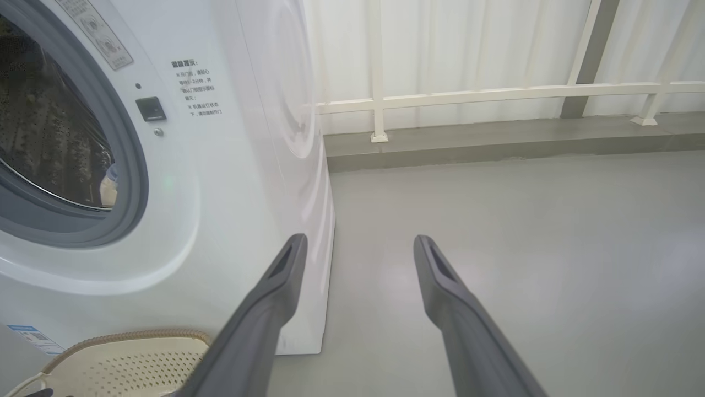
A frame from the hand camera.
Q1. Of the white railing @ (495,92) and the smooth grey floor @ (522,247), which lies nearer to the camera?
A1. the smooth grey floor

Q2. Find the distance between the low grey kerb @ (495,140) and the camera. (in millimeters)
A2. 1078 mm

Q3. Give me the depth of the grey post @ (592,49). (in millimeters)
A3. 990 mm

